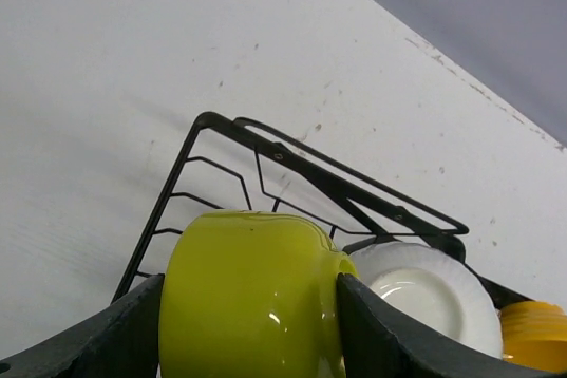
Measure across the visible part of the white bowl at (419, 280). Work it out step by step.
Actual size: about 8.7 cm
Opposite edges: (364, 249), (499, 325)
Size in the image = sqrt((499 - 364)^2 + (325 - 249)^2) = 155 px
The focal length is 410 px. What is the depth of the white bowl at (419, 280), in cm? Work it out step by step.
Depth = focal length * actual size / size in the image = 410 * 8.7 / 155 = 23.0 cm
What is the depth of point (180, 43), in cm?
38.2
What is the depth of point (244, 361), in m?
0.122
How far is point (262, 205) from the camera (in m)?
0.376
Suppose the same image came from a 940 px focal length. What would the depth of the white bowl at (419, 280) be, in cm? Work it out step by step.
Depth = focal length * actual size / size in the image = 940 * 8.7 / 155 = 52.8 cm
